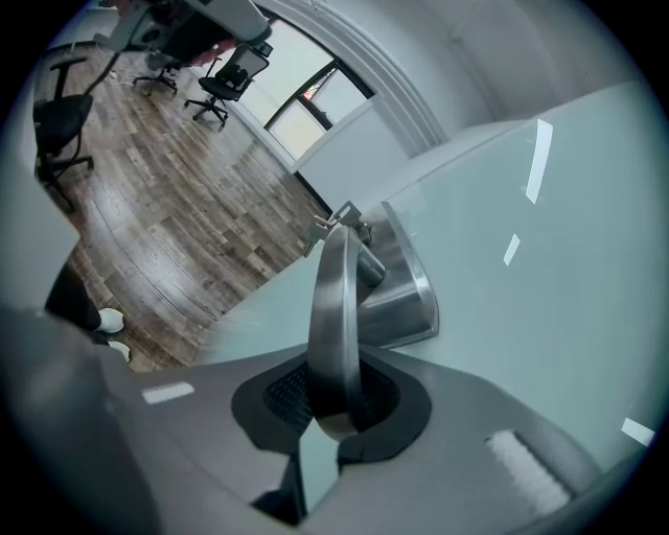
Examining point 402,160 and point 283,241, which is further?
point 402,160

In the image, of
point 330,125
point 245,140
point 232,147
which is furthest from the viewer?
point 330,125

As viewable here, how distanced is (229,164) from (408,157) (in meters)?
2.176

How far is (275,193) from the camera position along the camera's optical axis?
1.712 m

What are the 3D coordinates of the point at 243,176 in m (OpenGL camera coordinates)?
(-0.979, 0.938, -1.398)

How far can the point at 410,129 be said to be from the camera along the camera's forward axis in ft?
5.129

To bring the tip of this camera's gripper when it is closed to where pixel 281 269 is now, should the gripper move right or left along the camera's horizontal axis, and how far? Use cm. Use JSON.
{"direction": "left", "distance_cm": 47.7}

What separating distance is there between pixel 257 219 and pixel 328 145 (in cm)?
148.4

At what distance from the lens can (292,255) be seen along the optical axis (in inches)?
60.47

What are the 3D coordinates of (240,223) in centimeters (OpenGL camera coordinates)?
(-80.6, 35.5, -120.3)

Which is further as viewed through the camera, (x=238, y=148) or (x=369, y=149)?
(x=369, y=149)

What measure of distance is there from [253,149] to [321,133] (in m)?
1.015

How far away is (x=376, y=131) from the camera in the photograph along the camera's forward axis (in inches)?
65.92

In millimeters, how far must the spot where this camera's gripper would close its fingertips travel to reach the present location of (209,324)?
1036

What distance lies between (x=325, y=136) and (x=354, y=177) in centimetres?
71.0

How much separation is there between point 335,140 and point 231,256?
1.975m

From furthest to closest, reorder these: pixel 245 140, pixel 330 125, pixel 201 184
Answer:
pixel 330 125 > pixel 245 140 > pixel 201 184

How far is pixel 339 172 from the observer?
6.816 feet

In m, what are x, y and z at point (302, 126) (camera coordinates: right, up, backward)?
(-0.506, 2.109, -1.932)

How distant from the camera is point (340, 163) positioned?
200.2cm

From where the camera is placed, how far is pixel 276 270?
4.329 ft

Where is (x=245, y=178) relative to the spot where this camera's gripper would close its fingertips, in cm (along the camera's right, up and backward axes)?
(-95.0, 97.0, -130.5)

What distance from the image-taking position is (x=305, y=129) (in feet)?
6.379

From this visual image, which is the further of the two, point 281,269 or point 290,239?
point 290,239

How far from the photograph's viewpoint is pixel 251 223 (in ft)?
4.230

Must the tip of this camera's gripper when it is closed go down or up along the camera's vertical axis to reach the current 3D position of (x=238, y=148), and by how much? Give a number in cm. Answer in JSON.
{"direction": "up", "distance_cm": 145.9}

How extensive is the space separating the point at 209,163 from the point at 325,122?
1710mm
